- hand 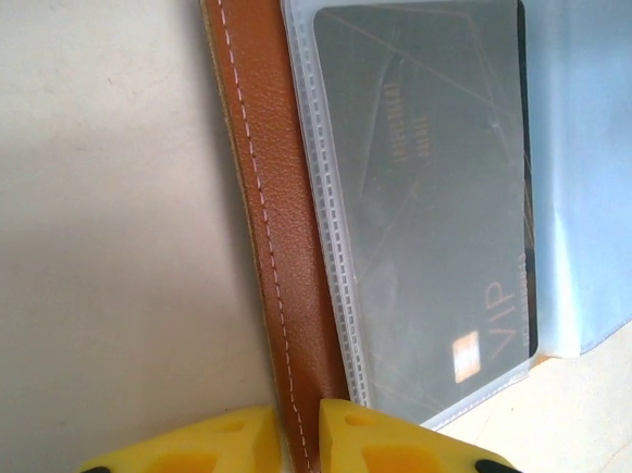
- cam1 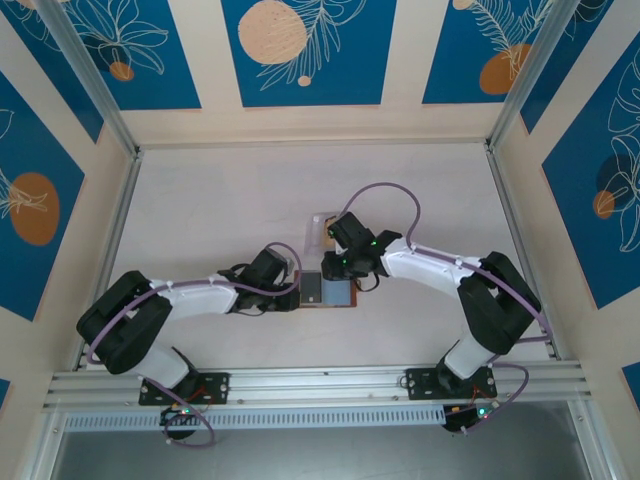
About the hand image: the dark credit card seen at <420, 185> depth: 8.7 cm
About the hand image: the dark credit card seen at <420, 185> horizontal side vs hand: right
